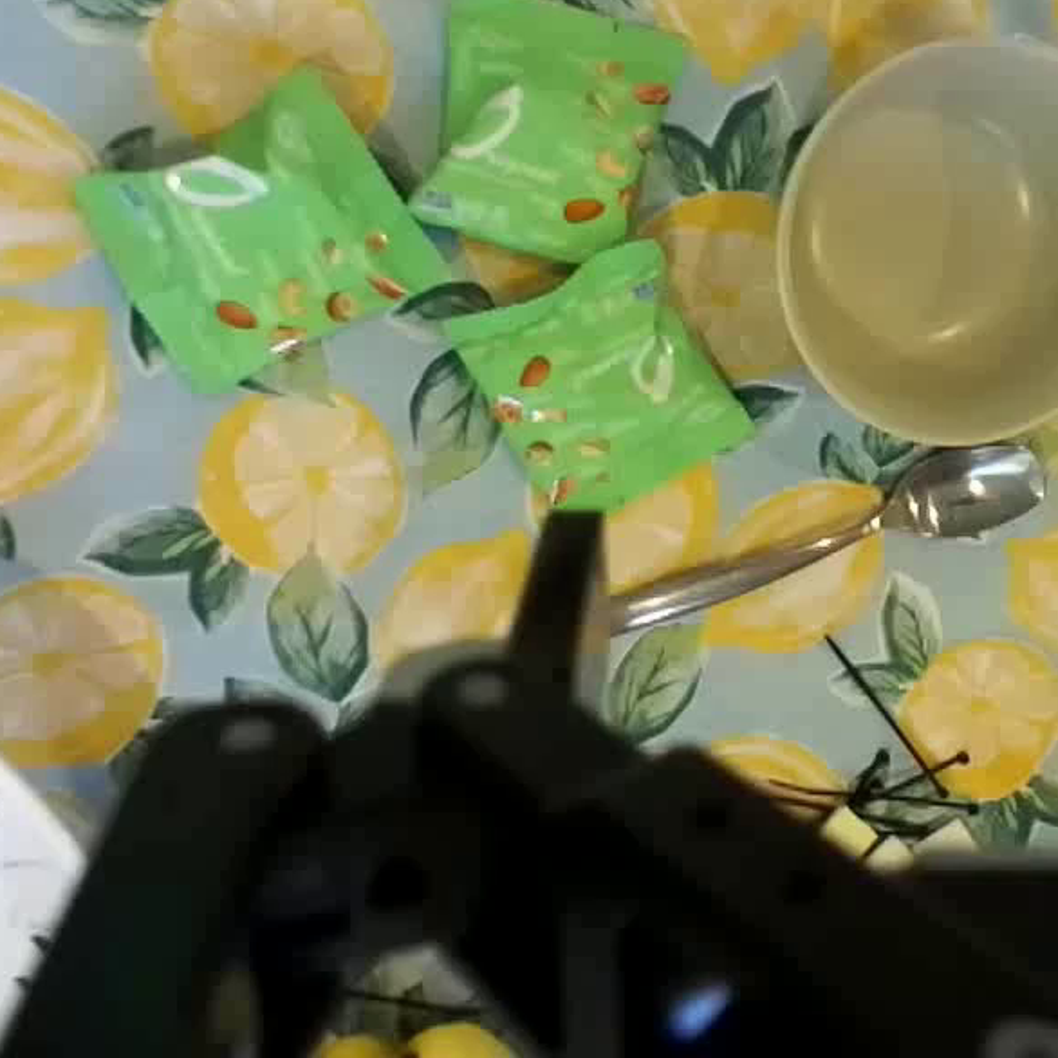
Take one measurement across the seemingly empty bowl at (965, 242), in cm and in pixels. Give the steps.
Physical span ≈ 14.5 cm
Edge pixels: (964, 40), (964, 445)
Span in the image = 445 − 40 = 405 px
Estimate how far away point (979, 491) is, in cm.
53.1
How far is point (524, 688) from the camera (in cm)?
11.6
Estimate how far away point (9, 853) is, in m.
0.472
